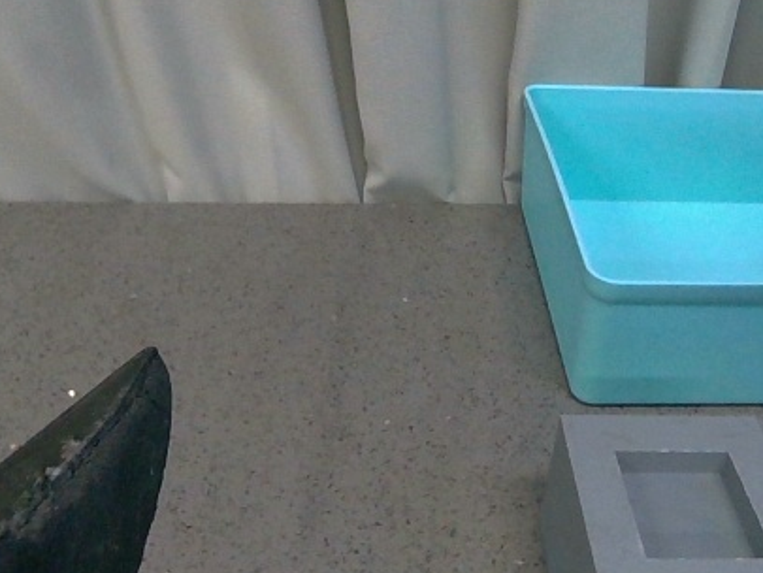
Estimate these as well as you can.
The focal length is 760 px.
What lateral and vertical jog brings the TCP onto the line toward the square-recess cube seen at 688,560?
Right by 95 mm; down by 179 mm
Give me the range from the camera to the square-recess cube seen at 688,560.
About 277 mm
